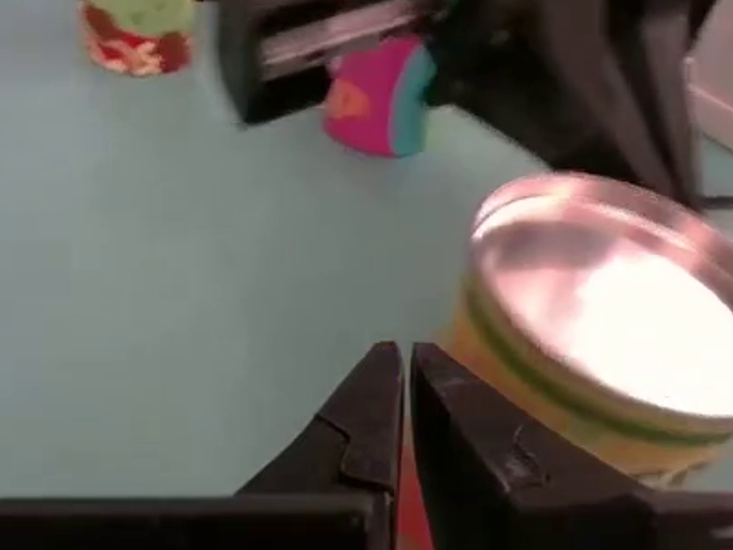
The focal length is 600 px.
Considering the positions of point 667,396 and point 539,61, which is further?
point 539,61

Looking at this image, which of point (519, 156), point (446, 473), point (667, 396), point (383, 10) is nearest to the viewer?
point (446, 473)

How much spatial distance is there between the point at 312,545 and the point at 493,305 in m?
0.077

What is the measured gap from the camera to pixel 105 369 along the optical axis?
19.5 cm

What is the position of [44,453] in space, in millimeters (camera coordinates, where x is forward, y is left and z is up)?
(170, 92, -51)

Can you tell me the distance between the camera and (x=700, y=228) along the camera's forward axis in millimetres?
138

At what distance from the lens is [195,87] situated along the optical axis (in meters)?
0.349

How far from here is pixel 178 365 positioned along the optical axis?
0.202 meters

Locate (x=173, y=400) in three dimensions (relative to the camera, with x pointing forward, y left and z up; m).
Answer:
(0.191, 0.062, -0.040)

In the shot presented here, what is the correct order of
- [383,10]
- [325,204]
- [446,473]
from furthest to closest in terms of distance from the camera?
1. [325,204]
2. [383,10]
3. [446,473]

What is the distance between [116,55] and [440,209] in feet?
0.666

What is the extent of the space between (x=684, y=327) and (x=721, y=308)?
0.56 inches

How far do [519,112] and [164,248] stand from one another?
15.0cm

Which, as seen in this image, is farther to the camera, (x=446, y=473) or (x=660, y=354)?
(x=660, y=354)

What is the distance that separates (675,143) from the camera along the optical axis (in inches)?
6.09

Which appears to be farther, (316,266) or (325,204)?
(325,204)

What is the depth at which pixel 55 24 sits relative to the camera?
0.374 metres

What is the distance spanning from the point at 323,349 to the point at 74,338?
8.5 centimetres

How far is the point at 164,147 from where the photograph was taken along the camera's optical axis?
11.66 inches

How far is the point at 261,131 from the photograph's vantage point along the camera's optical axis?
0.327 meters

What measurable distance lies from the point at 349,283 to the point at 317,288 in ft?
0.045

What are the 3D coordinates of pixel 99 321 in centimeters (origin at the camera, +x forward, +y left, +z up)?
(20.9, 9.4, -1.6)

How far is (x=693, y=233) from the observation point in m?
0.138
